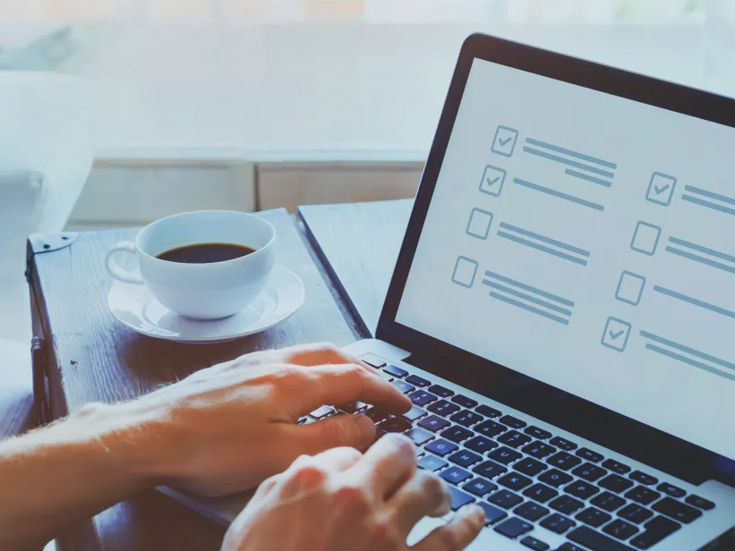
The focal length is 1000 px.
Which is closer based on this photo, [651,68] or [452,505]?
[452,505]

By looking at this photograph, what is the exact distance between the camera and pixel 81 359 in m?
0.87

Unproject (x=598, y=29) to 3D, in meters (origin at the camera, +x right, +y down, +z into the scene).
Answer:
(0.41, -0.43, 1.75)

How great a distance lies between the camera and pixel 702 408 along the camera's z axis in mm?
679

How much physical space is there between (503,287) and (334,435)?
20cm

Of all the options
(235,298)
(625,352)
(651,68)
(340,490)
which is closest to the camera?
(340,490)

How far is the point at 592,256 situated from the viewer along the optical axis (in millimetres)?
746

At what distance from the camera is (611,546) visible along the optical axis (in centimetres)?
60

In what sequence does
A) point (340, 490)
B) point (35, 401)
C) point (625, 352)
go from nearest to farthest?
point (340, 490), point (625, 352), point (35, 401)

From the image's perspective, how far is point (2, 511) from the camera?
645 mm

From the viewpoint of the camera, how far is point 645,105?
727 millimetres

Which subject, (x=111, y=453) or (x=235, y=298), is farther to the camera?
(x=235, y=298)

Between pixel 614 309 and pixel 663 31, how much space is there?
117 centimetres

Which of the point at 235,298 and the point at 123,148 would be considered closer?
the point at 235,298

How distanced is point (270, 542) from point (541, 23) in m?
1.36

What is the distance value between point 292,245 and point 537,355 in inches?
16.4

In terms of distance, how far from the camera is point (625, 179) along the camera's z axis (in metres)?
0.73

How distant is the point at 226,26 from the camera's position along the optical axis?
1.70 metres

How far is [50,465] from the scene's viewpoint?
656 mm

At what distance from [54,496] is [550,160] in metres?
0.43

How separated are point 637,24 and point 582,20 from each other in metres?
0.10

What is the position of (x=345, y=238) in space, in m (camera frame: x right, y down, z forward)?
(-0.03, -0.04, 1.13)

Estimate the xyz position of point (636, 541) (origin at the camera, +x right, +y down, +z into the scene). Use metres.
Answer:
(0.16, 0.16, 0.60)
